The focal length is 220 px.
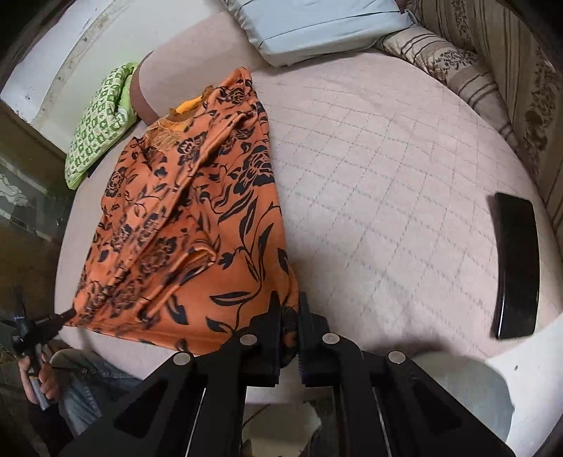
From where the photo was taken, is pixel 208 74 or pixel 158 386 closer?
pixel 158 386

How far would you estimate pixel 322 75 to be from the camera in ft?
1.08

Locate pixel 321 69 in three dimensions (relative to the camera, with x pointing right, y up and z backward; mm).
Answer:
(74, 335, -343)

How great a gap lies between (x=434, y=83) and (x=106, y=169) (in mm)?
917

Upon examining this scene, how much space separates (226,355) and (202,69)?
2.220ft

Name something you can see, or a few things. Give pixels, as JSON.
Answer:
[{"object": "orange floral garment", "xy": [183, 218]}, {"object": "quilted bed cover", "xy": [387, 176]}]

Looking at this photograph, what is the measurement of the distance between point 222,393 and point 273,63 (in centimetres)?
51.6

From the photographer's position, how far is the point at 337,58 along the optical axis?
0.35 metres

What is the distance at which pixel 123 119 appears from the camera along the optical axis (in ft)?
1.66

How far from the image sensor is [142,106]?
517 millimetres

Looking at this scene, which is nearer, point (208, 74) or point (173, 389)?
point (173, 389)

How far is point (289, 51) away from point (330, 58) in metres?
0.10

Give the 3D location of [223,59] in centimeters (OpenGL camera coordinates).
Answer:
(-16.9, 48.3, -43.5)

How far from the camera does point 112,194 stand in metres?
0.34

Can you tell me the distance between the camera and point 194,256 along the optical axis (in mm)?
208

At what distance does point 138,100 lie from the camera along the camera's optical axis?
498 mm

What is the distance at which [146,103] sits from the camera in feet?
1.67
